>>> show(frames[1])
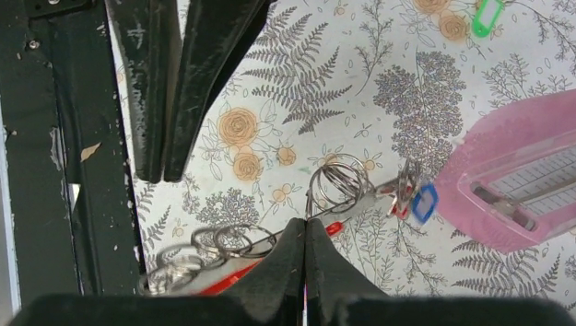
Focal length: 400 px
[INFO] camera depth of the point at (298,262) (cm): 10.0
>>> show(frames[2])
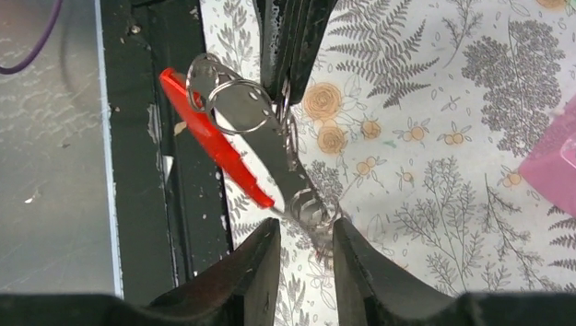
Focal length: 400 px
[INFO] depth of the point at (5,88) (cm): 50.3
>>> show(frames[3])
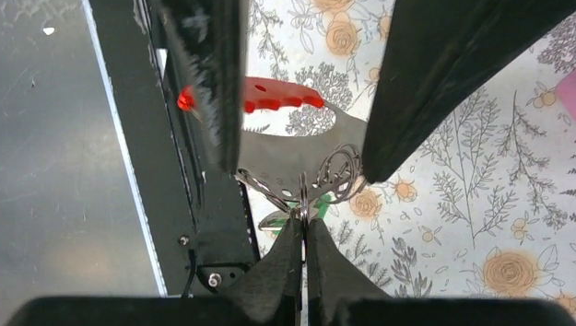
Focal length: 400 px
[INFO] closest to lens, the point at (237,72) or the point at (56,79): point at (237,72)
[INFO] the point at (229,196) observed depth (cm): 40.5
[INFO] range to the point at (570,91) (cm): 27.9
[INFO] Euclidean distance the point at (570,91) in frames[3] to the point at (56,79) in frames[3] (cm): 47.7
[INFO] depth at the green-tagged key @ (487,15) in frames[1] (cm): 39.5
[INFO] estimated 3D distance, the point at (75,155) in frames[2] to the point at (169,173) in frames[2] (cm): 12.0
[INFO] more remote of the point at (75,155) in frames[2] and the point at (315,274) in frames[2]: point at (75,155) in frames[2]
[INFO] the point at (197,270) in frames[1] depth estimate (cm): 37.8
